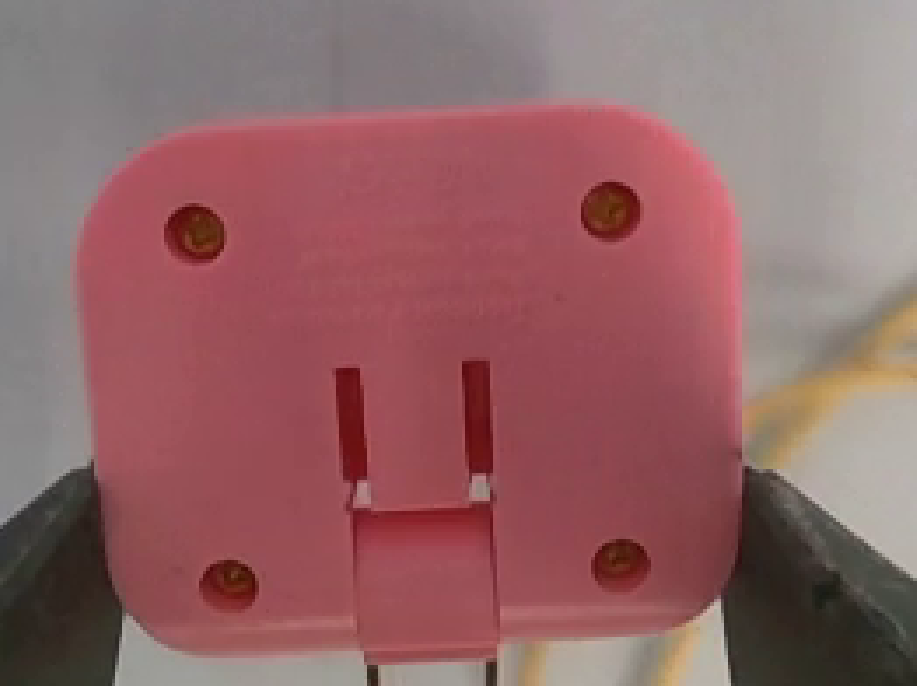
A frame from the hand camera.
Before I do anything, I need to know how wide the pink adapter is. 2.5 in
